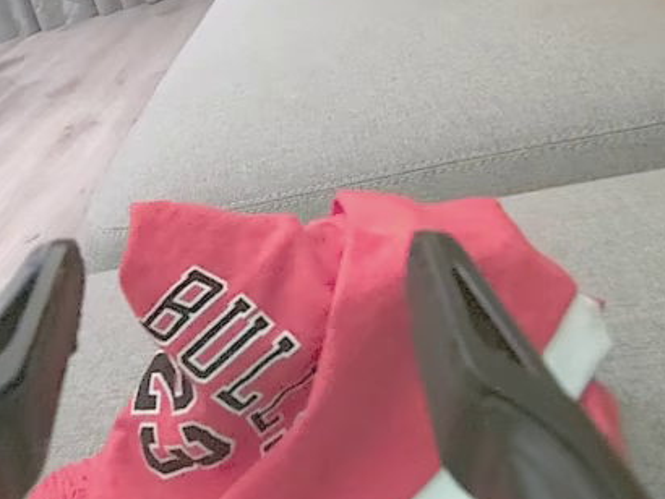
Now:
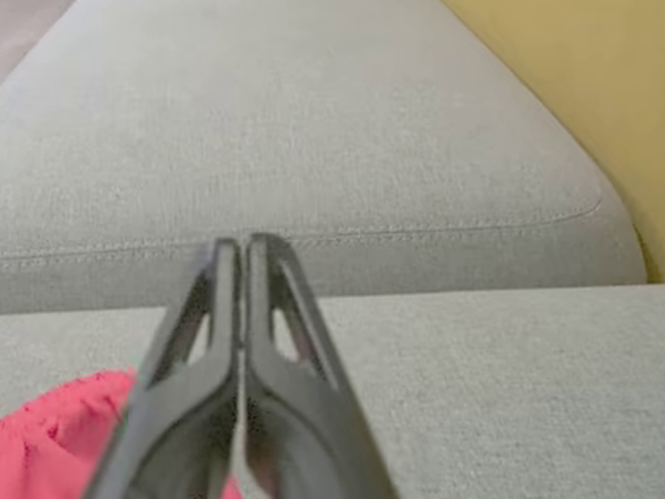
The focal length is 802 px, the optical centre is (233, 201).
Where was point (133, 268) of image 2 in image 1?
[309, 208]
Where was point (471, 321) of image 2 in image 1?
[648, 184]
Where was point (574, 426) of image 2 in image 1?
out of view
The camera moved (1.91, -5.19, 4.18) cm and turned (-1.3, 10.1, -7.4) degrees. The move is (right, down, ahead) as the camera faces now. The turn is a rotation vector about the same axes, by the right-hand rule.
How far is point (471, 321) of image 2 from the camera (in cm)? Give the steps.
Same point in image 1: (648, 184)
Lens distortion: small
Without the rotation = (648, 184) rotated by (1.3, -10.1, 7.4) degrees = (482, 209)
Parallax in y = 209 - 321 = -112 px
Pixels from centre = 209 - 201 = 8 px
Depth = (focal length × move down - pixels from centre × move ahead) / parallax = (802 × (-5.19) - 8 × 4.18) / (-112) = (-4162.38 - 33.44) / (-112) = -4195.82 / (-112) = 37.5 cm
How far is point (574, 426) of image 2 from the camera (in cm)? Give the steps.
Same point in image 1: out of view, so can't triangulate
Depth ≈ 29.4 cm
